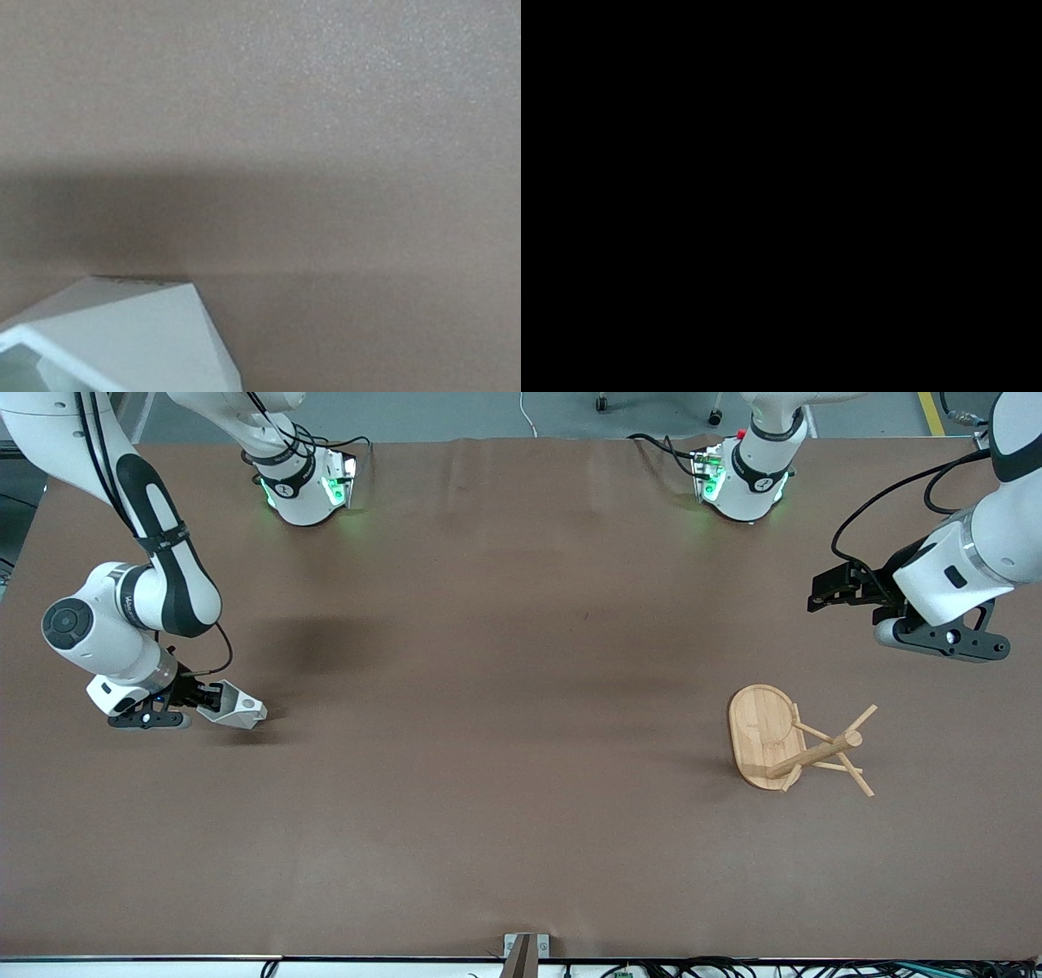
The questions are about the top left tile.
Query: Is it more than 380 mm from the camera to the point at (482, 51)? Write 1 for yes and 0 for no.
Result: 0
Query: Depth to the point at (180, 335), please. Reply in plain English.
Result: Approximately 175 mm.
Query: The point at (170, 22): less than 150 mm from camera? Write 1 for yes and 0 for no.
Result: 0
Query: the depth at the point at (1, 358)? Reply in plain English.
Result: Approximately 200 mm.
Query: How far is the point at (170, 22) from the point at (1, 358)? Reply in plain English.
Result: Somewhere around 108 mm.
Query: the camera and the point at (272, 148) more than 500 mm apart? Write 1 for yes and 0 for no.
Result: 0
